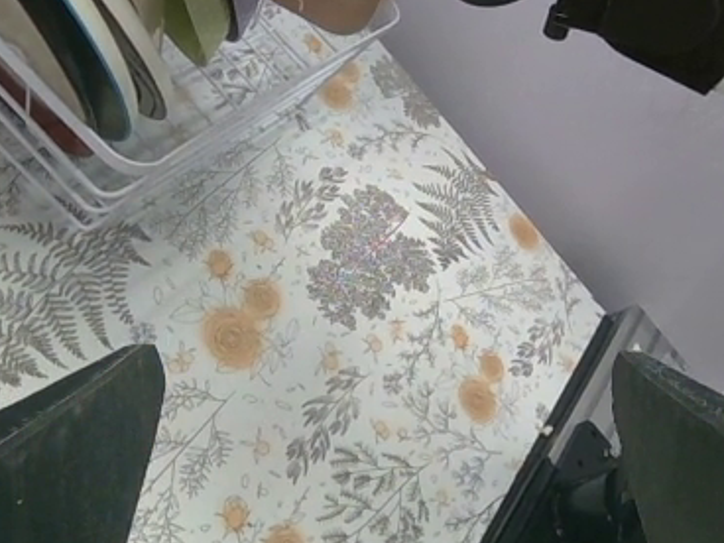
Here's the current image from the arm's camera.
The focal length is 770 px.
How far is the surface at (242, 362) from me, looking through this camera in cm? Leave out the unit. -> 52
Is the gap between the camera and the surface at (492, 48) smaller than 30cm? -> No
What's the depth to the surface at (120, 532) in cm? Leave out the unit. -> 13
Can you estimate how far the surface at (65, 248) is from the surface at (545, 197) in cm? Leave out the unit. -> 51
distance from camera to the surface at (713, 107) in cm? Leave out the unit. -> 68
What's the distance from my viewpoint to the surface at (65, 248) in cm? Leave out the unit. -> 49
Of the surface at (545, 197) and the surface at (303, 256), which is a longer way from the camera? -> surface at (545, 197)
